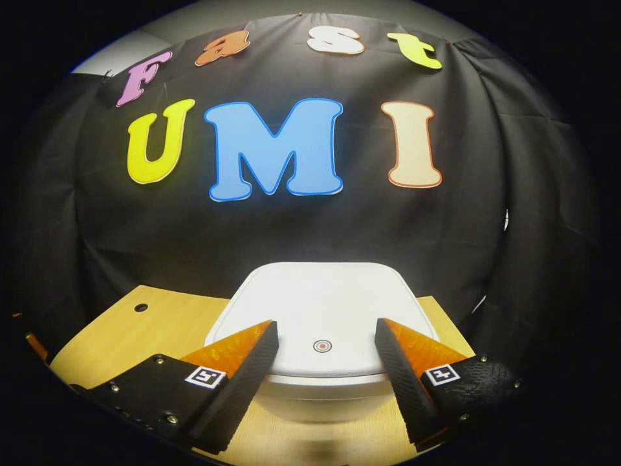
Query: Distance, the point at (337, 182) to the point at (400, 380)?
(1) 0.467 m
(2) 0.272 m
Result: 1
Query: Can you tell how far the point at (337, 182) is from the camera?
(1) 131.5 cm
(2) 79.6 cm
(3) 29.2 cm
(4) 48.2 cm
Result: 4
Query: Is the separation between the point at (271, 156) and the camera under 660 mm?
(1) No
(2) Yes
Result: 2
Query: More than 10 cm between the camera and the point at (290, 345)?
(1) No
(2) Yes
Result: 2
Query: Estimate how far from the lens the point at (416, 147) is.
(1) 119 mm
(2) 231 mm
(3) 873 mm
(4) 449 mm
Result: 4
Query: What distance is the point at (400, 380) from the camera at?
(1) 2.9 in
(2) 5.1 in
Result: 1
